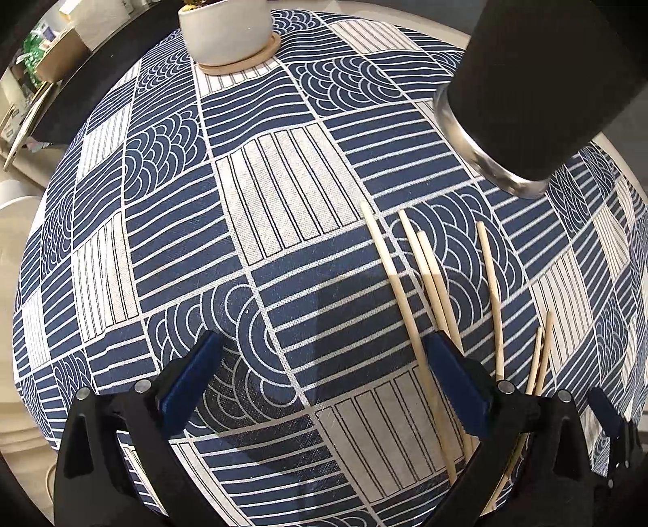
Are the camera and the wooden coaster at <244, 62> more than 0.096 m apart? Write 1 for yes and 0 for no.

1

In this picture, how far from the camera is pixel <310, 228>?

Approx. 0.124 m.

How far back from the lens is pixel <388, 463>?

Approx. 0.096 m.

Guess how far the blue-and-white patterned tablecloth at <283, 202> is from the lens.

Approx. 0.128 m.

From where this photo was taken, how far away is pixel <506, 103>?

Approx. 0.087 m.

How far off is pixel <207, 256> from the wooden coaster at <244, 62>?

Approx. 0.167 m.

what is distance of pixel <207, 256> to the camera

Approx. 0.121 m.

